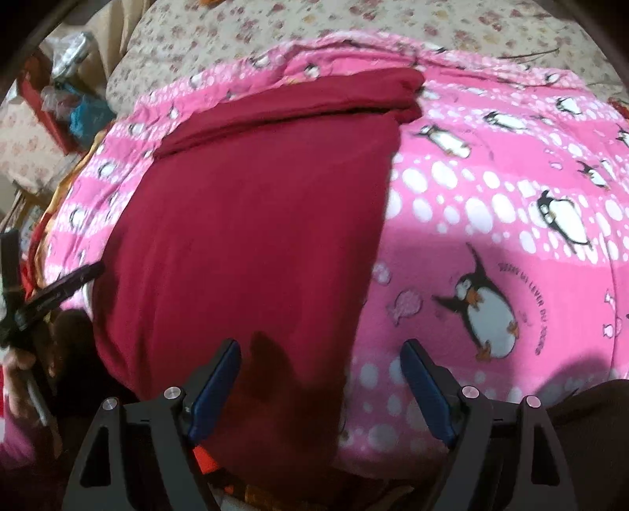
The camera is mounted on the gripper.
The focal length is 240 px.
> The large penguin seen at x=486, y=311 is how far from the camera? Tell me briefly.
Maybe 10.6 cm.
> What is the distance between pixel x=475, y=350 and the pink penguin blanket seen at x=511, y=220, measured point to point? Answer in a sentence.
My estimate is 8.7 cm.
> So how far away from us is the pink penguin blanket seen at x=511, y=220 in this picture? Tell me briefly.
About 11.5 cm from the camera.
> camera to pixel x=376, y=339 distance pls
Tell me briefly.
About 12.2 cm.
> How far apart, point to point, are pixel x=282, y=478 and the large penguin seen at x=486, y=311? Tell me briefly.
~15.3 cm
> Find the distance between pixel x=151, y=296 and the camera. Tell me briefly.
17.9 cm.
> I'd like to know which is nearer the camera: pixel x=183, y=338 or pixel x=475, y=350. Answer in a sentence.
Pixel x=475, y=350 is closest.
